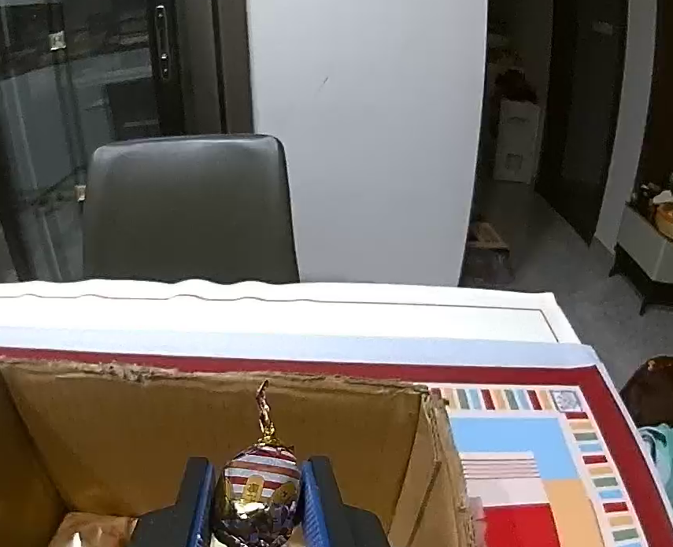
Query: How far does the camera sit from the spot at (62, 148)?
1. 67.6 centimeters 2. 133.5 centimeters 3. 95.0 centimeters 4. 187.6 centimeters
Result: 2.
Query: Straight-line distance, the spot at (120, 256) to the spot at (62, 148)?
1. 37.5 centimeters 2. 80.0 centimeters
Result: 2.
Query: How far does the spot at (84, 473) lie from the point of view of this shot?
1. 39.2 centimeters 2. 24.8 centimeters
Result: 2.
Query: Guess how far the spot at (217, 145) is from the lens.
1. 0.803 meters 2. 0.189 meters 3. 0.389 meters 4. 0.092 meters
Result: 1.
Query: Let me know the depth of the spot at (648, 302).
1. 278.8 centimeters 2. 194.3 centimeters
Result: 2.
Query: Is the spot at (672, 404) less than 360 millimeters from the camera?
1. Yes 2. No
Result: 2.
